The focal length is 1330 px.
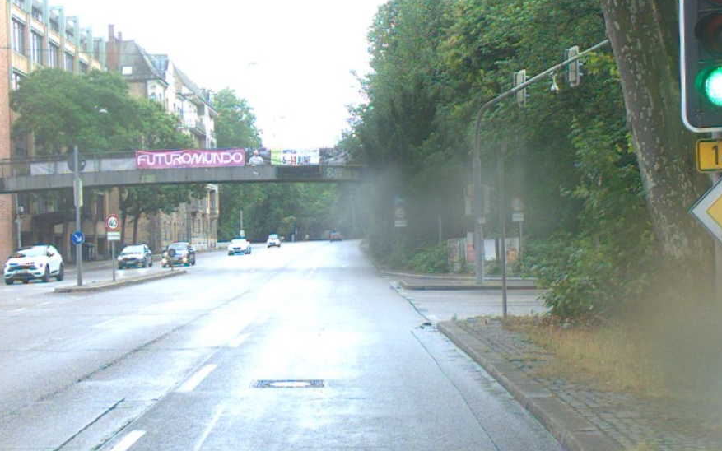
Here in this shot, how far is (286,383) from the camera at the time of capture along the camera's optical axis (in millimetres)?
14399

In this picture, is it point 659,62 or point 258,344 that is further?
point 659,62

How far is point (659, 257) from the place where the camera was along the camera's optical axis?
22.3 m

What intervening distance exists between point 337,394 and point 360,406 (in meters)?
0.97

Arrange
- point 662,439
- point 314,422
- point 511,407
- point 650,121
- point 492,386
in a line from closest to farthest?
point 662,439, point 314,422, point 511,407, point 492,386, point 650,121

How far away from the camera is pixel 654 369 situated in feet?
44.9

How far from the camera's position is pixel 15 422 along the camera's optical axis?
1149 cm

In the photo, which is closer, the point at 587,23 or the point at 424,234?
the point at 587,23

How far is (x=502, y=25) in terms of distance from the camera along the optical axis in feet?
189

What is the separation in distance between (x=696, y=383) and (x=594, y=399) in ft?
5.17

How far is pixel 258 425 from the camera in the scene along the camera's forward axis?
11.3 m

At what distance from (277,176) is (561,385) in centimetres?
6237

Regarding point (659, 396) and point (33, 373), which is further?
point (33, 373)

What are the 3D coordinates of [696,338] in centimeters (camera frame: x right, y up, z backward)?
(447, -144, -1777)

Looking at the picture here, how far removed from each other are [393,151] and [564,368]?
163 ft

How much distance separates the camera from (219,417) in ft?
38.5

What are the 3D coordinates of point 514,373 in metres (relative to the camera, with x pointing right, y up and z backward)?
(1.64, -1.51, -14.27)

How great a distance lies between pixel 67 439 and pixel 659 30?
49.6 ft

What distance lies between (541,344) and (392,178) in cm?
4648

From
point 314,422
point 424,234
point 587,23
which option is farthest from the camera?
point 424,234

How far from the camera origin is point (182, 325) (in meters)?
25.5

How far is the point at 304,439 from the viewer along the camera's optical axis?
10.2 m

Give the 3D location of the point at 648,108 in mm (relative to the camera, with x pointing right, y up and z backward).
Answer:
(4861, 1895, -22543)
